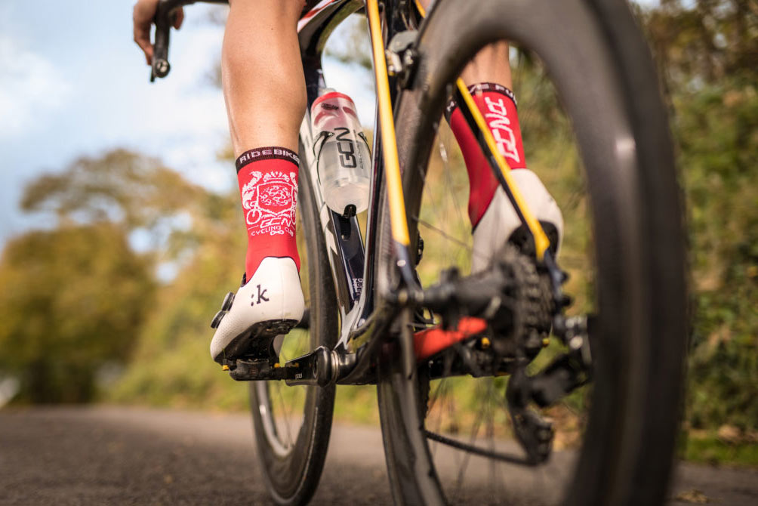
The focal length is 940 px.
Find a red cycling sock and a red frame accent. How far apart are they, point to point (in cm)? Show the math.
Red cycling sock: at (503, 136), depth ~ 106.3 cm
Red frame accent: at (445, 337), depth ~ 103.5 cm
Offset across the image ~ 23.5 cm
Depth offset = 106.3 - 103.5 = 2.8 cm
Total distance = sqrt(offset across the image**2 + depth offset**2) = sqrt(23.5**2 + 2.8**2) = 23.7 cm
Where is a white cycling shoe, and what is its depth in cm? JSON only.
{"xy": [258, 313], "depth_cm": 118.2}
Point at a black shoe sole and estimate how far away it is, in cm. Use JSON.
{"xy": [255, 342], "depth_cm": 126.3}
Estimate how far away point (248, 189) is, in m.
1.234
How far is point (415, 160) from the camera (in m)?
1.107
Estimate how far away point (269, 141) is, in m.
1.237
